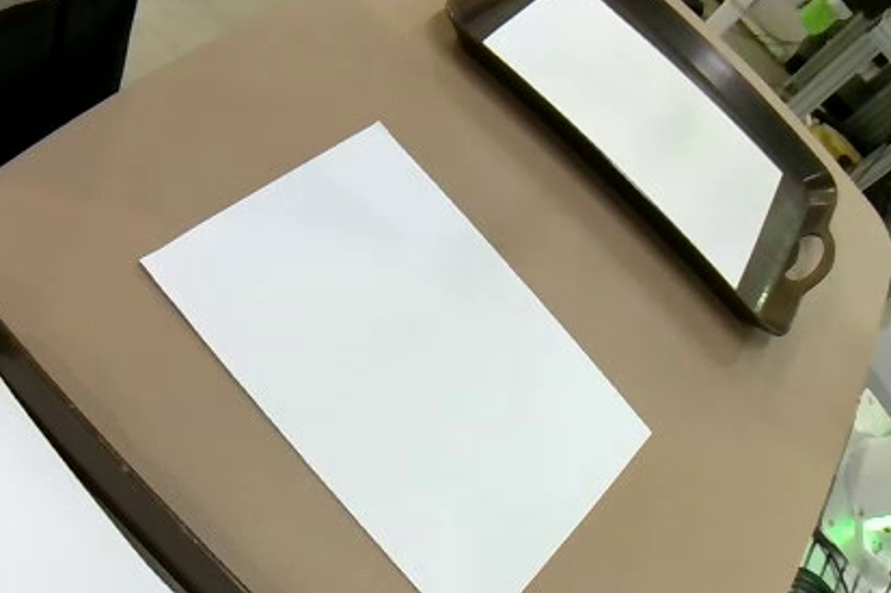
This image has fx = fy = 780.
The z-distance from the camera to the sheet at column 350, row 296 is 480 mm.
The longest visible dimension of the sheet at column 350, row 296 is 294 mm.
